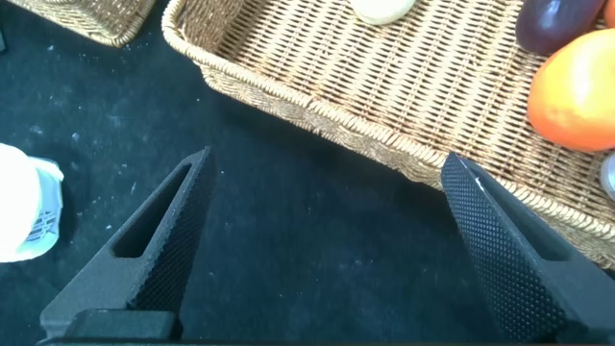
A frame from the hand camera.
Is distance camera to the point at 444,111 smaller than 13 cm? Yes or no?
no
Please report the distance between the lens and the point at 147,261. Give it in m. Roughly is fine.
0.07 m
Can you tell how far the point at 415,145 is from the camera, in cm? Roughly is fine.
18 cm
